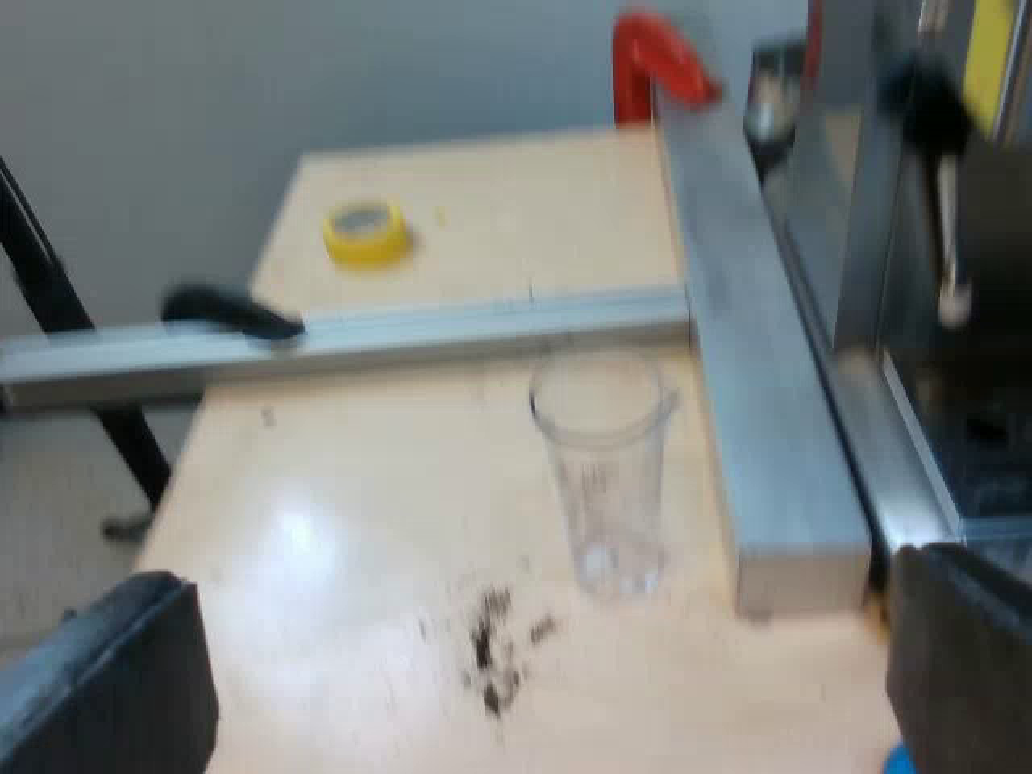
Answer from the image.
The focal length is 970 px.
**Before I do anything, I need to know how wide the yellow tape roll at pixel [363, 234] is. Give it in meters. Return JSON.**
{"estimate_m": 0.053}

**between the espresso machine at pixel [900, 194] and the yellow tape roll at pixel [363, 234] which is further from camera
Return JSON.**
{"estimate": "yellow tape roll"}

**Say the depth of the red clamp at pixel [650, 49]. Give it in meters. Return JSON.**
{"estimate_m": 0.681}

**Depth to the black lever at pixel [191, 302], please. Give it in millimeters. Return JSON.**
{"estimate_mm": 562}

